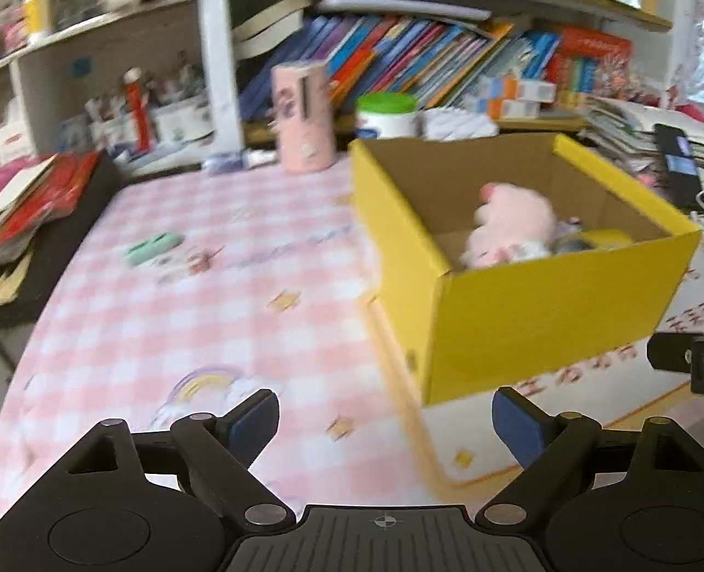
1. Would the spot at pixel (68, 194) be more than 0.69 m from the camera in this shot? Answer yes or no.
No.
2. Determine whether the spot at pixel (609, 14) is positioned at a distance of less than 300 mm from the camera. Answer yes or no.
No.
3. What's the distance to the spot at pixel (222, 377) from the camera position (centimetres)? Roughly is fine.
31 cm.
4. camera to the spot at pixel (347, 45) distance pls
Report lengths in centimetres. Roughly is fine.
64 cm.
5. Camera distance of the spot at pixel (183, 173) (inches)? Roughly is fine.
28 in.
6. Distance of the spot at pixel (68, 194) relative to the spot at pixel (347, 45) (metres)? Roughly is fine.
0.52 m.
